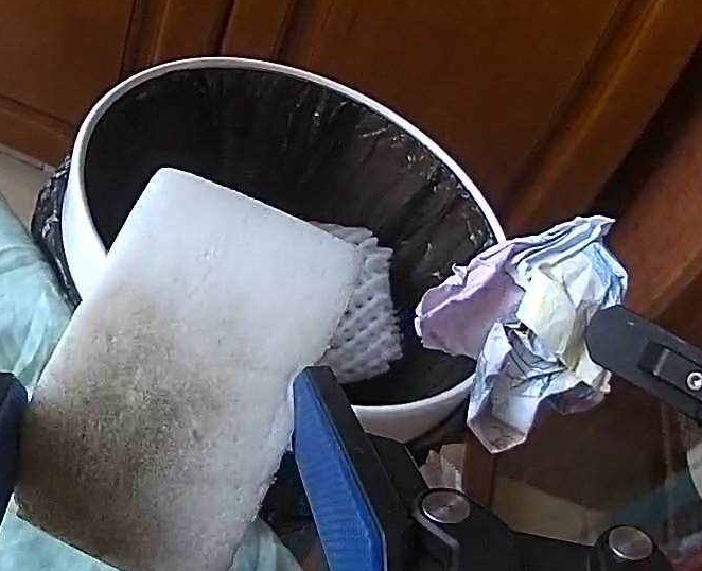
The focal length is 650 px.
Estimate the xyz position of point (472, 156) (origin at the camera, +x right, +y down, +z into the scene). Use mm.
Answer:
(138, -136, 708)

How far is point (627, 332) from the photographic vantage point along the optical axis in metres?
0.19

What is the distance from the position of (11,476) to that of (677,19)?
0.66 meters

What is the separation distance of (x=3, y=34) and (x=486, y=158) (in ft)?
1.95

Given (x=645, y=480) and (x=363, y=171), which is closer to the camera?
(x=363, y=171)

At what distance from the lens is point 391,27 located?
617 millimetres

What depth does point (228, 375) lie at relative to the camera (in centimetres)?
12.0

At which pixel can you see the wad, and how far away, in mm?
[534, 306], 192 mm

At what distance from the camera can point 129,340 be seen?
116 millimetres

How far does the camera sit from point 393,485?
3.60 inches

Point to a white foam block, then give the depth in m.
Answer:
(185,369), 0.118 m

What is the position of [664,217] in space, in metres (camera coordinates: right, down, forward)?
(0.365, -0.065, 0.687)

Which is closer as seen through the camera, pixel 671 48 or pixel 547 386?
pixel 547 386

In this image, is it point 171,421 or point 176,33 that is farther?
point 176,33

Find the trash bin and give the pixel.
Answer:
(101, 156)

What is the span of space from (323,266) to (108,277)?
43 mm

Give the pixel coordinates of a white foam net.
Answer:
[370,306]

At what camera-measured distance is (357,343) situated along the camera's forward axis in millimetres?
320

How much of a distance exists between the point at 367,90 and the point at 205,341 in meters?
0.59

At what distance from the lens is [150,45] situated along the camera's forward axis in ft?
2.17

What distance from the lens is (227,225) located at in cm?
13.0
